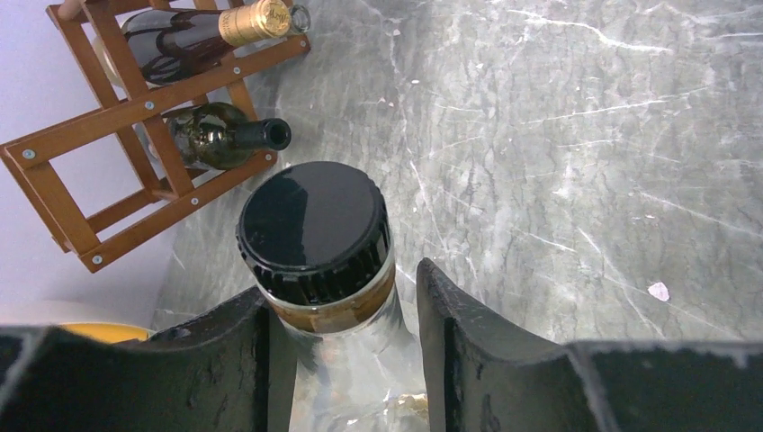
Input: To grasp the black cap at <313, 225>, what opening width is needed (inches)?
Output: 1.1 in
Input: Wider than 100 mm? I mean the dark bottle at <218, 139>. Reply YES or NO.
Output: NO
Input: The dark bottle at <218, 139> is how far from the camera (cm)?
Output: 40.5 cm
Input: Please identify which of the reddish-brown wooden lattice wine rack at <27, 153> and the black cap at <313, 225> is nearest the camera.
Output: the black cap
